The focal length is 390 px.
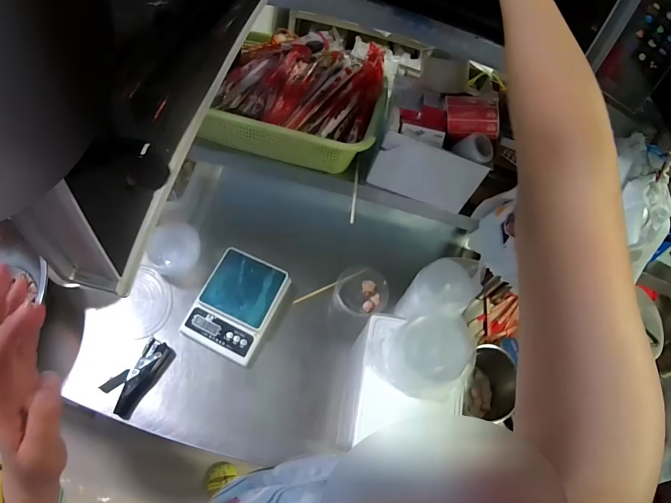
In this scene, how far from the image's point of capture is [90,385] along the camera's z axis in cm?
60.9

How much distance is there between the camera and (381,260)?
3.094 ft

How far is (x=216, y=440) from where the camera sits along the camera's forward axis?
0.626 m

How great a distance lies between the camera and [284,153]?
1.998ft

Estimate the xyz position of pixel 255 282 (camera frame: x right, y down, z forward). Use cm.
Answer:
(-15.9, 6.2, 75.9)

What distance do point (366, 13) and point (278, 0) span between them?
3.86 inches

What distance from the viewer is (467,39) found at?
1.268 feet

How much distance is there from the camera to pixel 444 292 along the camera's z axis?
634 mm

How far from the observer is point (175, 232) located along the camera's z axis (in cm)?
77.4

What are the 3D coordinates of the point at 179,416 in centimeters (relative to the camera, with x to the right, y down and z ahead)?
(-28.4, 31.0, 63.5)

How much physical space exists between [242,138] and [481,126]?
384 mm

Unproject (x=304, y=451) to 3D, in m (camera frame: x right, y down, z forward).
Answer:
(-0.051, 0.376, 0.662)

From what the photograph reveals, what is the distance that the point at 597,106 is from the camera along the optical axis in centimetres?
23.2

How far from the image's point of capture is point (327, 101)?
24.84 inches
